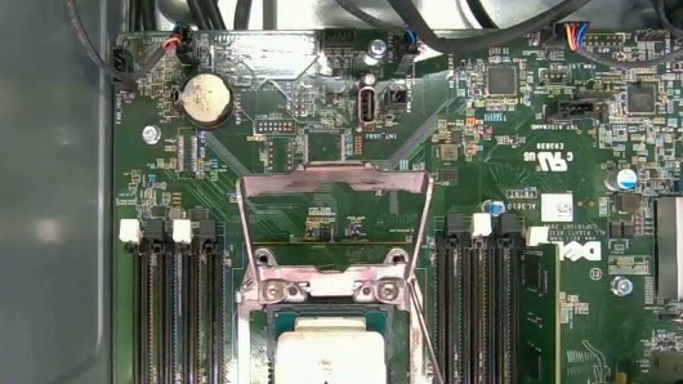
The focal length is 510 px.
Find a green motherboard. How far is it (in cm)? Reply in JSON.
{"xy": [336, 200], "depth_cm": 21.5}
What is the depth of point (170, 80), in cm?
21.7
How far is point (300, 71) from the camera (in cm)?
21.7
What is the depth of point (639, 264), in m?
0.213
